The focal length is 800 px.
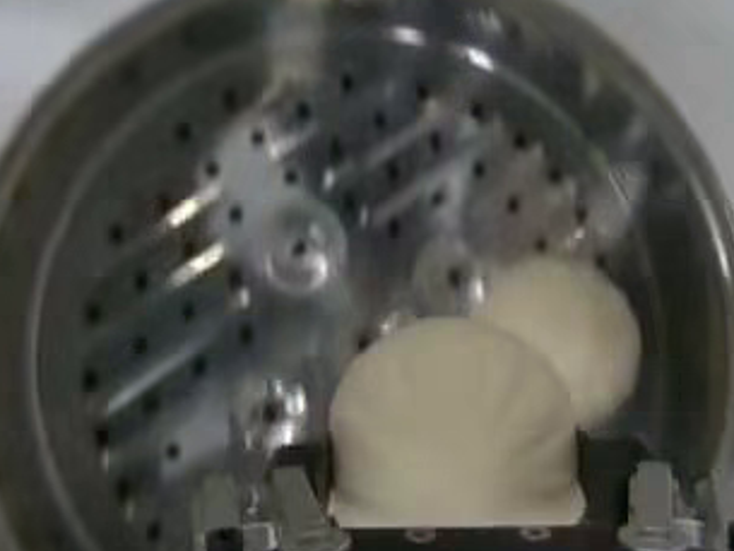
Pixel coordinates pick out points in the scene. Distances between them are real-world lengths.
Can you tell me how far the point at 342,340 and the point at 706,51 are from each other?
358 millimetres

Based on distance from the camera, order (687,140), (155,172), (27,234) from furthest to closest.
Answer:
(155,172)
(27,234)
(687,140)

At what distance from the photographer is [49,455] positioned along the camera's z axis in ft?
1.107

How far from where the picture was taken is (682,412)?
32.2cm

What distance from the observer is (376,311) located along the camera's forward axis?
0.360 m

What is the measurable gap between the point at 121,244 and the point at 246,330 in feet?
0.218

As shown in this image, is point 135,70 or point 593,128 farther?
point 593,128

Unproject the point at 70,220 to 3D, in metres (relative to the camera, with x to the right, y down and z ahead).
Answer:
(-0.128, -0.024, 0.354)

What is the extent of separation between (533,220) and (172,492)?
20.2 centimetres

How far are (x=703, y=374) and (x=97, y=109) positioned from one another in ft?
0.868

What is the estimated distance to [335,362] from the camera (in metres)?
0.357

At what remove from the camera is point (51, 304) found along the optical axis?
349mm

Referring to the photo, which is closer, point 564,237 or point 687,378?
point 687,378

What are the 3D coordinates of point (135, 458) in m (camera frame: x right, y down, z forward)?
(-0.098, 0.078, 0.348)

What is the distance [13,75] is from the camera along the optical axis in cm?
51.1

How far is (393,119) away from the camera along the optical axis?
14.53 inches

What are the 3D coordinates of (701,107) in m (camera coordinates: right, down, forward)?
(0.233, -0.117, 0.534)

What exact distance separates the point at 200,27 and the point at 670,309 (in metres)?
0.226

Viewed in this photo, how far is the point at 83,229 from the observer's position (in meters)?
0.355

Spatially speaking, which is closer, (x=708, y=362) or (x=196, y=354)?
(x=708, y=362)

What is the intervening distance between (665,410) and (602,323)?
53 millimetres

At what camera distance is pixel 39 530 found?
0.982ft

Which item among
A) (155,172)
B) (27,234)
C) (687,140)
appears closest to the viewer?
(687,140)
